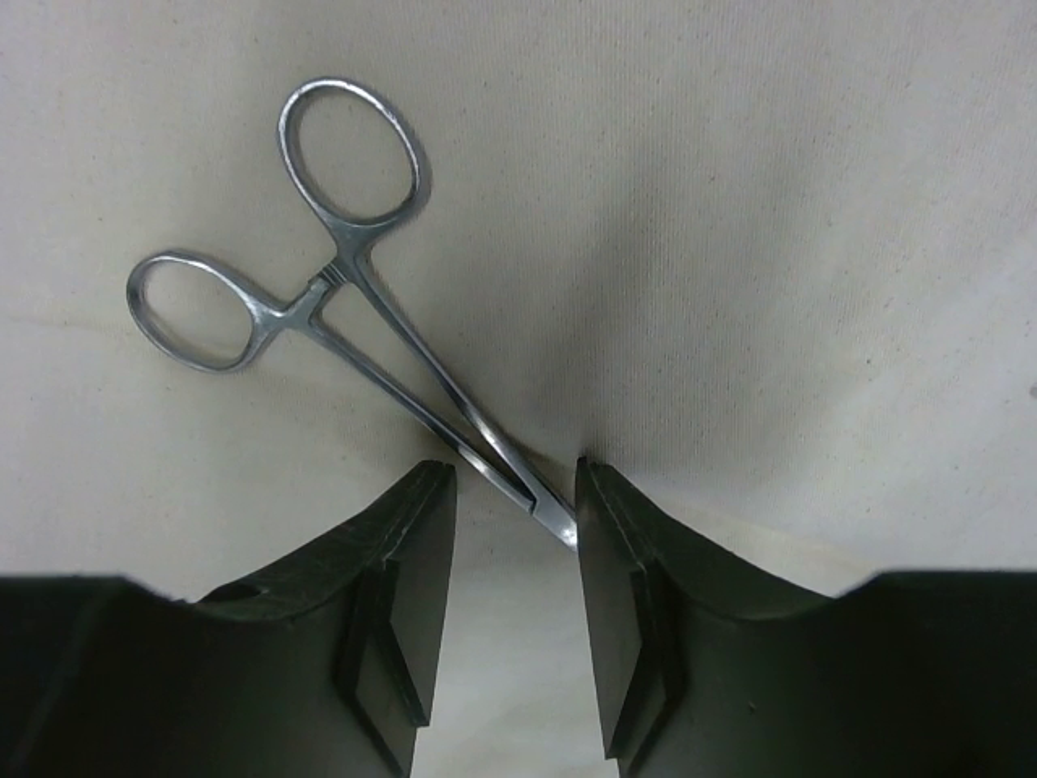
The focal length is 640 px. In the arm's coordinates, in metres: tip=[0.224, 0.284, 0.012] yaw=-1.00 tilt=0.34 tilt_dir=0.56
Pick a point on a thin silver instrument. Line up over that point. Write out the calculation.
Thin silver instrument: pixel (527, 487)
Going straight down, the gripper lands at: (502, 464)
Offset right in the picture ≈ 0.006 m
Offset up in the picture ≈ -0.007 m
Picture right, in the arm's axes = (cos(yaw), sin(yaw)) = (cos(-1.00), sin(-1.00)) = (0.540, -0.841)
Picture up, in the arm's axes = (-sin(yaw), cos(yaw)) = (0.841, 0.540)
Move = offset right * picture right + offset up * picture up = 0.006 * (0.540, -0.841) + (-0.007) * (0.841, 0.540) = (-0.003, -0.009) m
Goal = tip + move = (0.224, 0.284) + (-0.003, -0.009) = (0.221, 0.275) m
Length of the move = sqrt((-0.003)^2 + (-0.009)^2) = 0.009 m
Lined up before moving (within 0.02 m)? 0.009 < 0.02, so yes
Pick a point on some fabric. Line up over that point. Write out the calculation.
Fabric: pixel (721, 243)
Going straight down, the gripper lands at: (502, 464)
Offset right in the picture ≈ 0.043 m
Offset up in the picture ≈ 0.053 m
Picture right, in the arm's axes = (cos(yaw), sin(yaw)) = (cos(-1.00), sin(-1.00)) = (0.540, -0.841)
Picture up, in the arm's axes = (-sin(yaw), cos(yaw)) = (0.841, 0.540)
Move = offset right * picture right + offset up * picture up = 0.043 * (0.540, -0.841) + 0.053 * (0.841, 0.540) = (0.068, -0.008) m
Goal = tip + move = (0.224, 0.284) + (0.068, -0.008) = (0.292, 0.276) m
Length of the move = sqrt(0.068^2 + (-0.008)^2) = 0.068 m
Lined up before moving (within 0.02 m)? 0.068 >= 0.02, so no
